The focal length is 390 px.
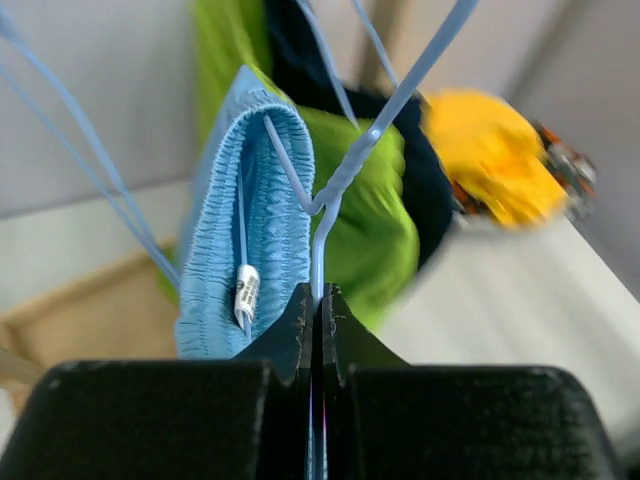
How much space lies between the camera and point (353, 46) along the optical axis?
0.68 meters

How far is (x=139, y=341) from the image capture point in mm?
605

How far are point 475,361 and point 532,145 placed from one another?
0.38 meters

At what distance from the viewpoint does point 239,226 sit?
210 mm

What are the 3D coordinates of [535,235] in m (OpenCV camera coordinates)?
(0.454, -0.014, 0.825)

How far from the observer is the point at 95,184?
70.9cm

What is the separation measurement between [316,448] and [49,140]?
0.72 meters

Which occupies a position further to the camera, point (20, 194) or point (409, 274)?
point (20, 194)

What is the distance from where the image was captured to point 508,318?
708 millimetres

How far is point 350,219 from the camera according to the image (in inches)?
14.26

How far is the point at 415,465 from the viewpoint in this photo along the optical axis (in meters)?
0.03

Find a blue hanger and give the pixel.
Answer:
(335, 184)

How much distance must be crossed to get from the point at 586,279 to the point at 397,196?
0.68 m

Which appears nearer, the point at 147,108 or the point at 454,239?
the point at 147,108

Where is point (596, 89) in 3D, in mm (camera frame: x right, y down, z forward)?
(580, -323, 813)

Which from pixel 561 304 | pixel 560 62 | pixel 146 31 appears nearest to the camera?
pixel 146 31

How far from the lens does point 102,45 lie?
53.0 centimetres

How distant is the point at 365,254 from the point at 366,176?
82 mm
